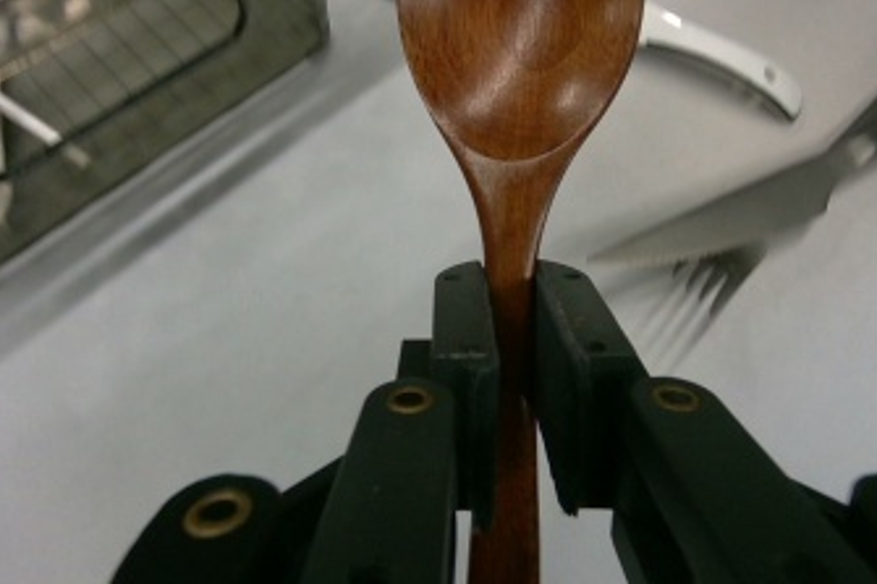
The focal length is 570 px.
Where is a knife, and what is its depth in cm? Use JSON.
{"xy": [778, 202], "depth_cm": 19.6}
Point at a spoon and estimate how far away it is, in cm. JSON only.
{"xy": [519, 24], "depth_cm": 8.7}
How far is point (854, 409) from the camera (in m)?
0.19
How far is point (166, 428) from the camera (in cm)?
16.5
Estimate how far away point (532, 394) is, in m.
0.10
